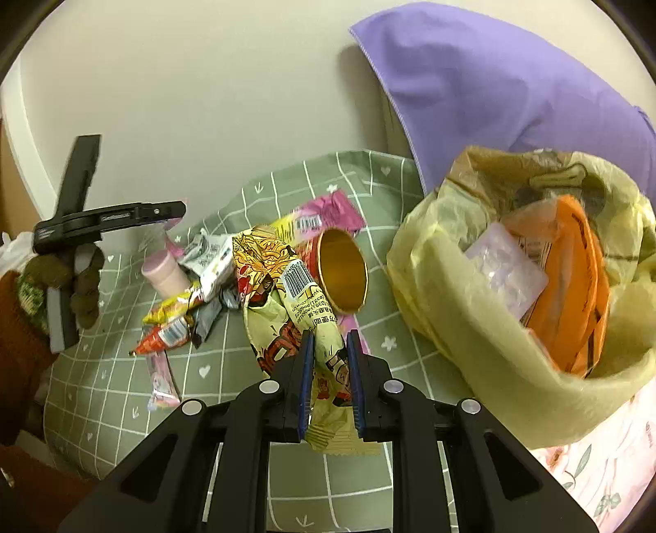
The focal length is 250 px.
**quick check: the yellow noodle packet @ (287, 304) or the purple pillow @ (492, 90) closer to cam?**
yellow noodle packet

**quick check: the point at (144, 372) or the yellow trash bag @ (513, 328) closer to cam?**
yellow trash bag @ (513, 328)

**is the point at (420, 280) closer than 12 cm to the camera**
nope

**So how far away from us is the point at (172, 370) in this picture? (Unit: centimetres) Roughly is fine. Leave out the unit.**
23

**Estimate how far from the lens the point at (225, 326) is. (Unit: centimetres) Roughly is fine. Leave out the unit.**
26

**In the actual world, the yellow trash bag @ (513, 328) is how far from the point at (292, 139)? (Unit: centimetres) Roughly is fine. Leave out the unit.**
33

